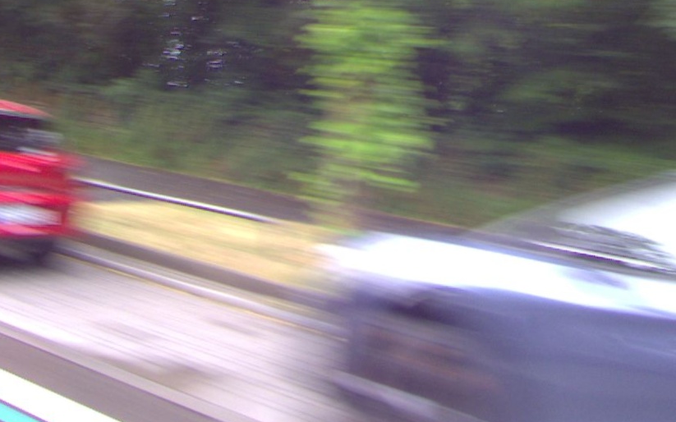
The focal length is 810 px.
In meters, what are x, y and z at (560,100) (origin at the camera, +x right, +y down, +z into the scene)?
(4.07, -1.94, 14.44)

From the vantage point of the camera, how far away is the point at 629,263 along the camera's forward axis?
2.99 m

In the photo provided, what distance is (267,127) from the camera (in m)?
15.7

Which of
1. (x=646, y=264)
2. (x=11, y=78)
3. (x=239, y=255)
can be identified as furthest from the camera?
(x=11, y=78)

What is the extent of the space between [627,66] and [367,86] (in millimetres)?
6171

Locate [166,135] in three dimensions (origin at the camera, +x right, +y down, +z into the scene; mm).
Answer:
(-3489, -1532, 16875)

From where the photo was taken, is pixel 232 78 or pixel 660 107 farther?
pixel 232 78

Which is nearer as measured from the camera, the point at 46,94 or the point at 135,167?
the point at 135,167

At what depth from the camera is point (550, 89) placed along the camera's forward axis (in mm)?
12430

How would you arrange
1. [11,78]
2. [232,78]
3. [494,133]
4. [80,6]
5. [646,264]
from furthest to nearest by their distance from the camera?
[11,78], [80,6], [232,78], [494,133], [646,264]

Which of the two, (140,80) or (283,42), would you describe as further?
(140,80)

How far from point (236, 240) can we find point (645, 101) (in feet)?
25.2

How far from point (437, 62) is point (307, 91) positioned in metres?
3.85

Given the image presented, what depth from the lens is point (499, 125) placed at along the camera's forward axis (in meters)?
12.9

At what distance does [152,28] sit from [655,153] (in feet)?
41.5

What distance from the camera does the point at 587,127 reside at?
13.9 meters

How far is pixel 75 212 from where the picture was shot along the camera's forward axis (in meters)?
7.19

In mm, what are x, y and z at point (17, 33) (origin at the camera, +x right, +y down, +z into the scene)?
(-8367, -4529, 21627)

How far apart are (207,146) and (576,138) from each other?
7.17m

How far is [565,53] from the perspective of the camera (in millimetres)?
12262

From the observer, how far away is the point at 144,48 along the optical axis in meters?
20.1

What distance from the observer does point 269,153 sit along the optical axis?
15.2 m

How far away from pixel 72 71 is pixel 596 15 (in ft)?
40.2
